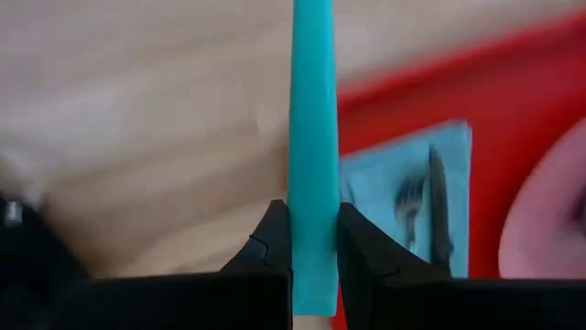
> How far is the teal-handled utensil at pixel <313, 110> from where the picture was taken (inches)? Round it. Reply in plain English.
Around 4 inches.
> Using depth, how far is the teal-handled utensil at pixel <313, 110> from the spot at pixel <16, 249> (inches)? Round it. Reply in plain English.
roughly 9 inches
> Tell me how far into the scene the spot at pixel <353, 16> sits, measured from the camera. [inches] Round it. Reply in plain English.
The depth is 8 inches.
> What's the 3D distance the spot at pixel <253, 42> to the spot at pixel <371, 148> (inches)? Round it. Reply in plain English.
About 5 inches, straight-line.
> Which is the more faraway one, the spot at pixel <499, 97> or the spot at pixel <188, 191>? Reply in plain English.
The spot at pixel <499, 97> is the more distant one.
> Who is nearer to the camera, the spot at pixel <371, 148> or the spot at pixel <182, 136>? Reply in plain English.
It looks like the spot at pixel <182, 136> is nearer.
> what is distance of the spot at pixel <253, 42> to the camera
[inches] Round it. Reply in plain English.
I'd estimate 8 inches.
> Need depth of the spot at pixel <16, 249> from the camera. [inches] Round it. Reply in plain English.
I'd estimate 7 inches.
